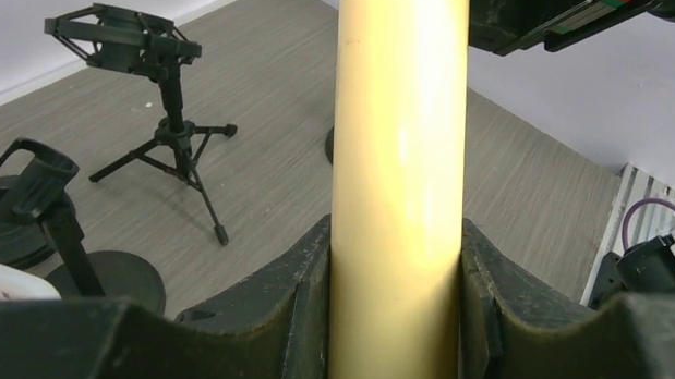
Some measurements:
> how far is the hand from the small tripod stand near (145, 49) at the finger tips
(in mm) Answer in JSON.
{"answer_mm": 253}
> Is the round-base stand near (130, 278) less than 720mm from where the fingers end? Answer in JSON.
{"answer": true}
